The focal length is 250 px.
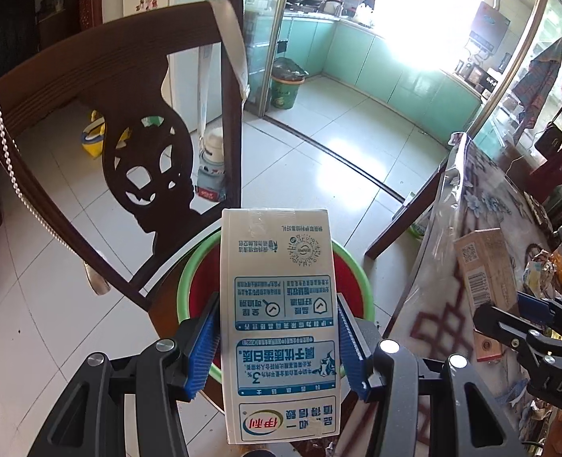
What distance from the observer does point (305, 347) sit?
93 millimetres

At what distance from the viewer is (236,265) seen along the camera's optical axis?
0.336ft

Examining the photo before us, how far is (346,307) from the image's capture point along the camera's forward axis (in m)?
0.10

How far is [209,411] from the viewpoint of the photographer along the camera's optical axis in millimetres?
670

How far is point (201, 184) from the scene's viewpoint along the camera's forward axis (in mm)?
565

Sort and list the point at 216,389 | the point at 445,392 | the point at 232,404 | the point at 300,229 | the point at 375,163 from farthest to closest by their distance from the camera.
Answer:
the point at 375,163
the point at 216,389
the point at 300,229
the point at 232,404
the point at 445,392

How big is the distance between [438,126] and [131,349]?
9.883ft

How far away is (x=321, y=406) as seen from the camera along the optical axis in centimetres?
8.4

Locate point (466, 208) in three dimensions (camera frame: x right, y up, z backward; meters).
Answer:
(0.336, 0.040, -0.352)

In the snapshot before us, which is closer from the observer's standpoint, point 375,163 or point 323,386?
point 323,386

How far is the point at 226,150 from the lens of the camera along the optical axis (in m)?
0.48

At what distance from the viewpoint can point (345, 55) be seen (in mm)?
2121

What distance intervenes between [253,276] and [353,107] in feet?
7.81

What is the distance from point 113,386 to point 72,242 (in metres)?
0.32

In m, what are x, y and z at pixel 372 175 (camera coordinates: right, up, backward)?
(0.597, 0.347, -1.508)

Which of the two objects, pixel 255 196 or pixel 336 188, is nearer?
pixel 255 196

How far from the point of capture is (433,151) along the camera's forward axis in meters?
1.96

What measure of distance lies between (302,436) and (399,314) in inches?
8.53

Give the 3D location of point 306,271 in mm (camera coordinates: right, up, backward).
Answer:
(11, -18, -105)

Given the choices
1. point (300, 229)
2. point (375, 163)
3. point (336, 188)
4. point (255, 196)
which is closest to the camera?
point (300, 229)

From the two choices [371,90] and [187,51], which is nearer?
[187,51]

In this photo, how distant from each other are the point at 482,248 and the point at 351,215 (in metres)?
1.19

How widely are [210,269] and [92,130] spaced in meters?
1.58
